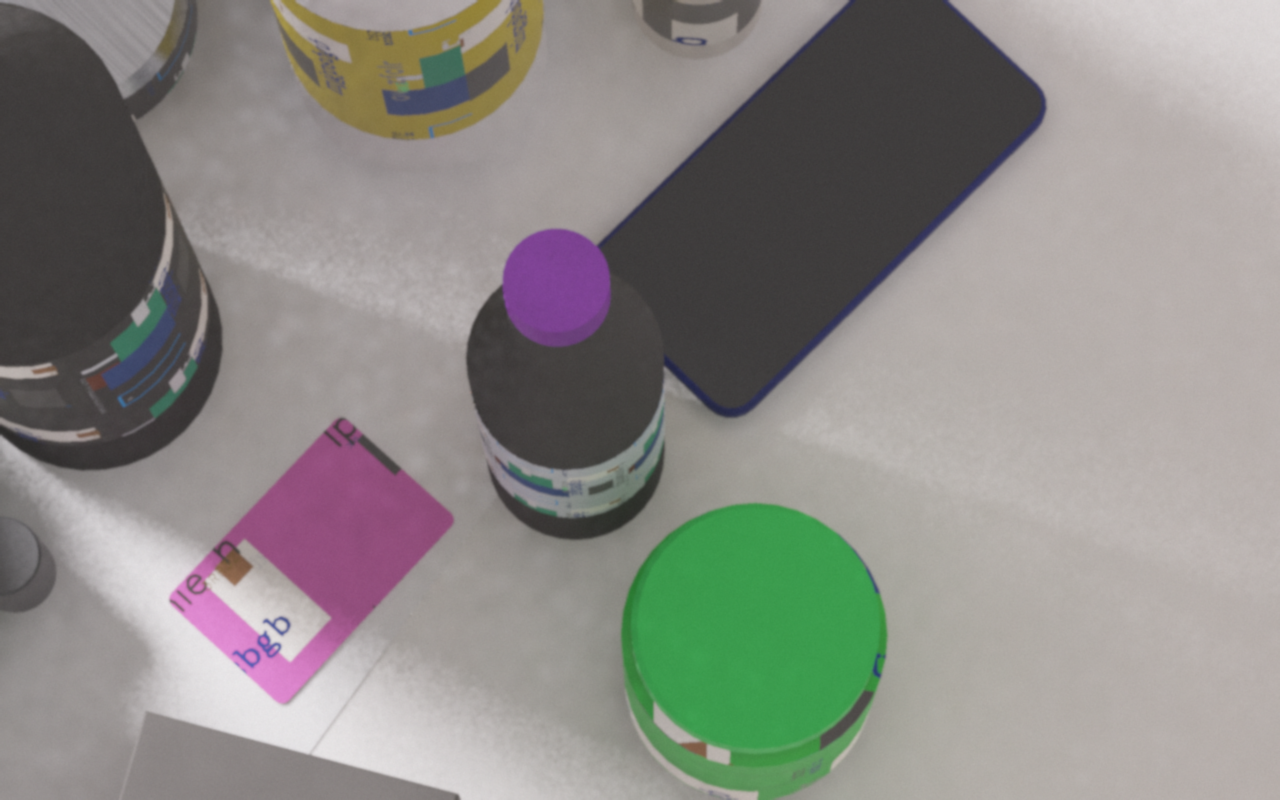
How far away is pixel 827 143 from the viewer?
1327 mm

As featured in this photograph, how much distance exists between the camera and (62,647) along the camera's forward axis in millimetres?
1299

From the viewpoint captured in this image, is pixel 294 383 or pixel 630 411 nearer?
pixel 630 411

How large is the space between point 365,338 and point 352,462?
43 mm

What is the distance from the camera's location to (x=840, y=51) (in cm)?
133.5

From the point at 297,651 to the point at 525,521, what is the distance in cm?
8.7

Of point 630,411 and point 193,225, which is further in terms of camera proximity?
point 193,225

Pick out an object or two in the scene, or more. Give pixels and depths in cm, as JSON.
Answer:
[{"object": "bottle", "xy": [568, 389], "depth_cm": 114.1}, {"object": "card", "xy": [311, 560], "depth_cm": 130.4}]

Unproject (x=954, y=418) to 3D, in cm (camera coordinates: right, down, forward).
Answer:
(10.6, 0.6, 131.5)

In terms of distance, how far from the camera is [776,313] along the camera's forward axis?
51.75 inches

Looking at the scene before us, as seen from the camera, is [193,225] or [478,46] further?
[193,225]

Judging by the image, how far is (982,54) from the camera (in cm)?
133.4

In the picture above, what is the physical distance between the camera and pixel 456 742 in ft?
4.238

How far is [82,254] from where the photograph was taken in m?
1.089

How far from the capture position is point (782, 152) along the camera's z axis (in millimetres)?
1327

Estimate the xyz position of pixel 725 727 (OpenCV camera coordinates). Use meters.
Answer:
(0.026, 0.099, 1.179)

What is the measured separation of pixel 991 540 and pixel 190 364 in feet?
0.896

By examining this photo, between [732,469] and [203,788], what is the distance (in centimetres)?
21.6
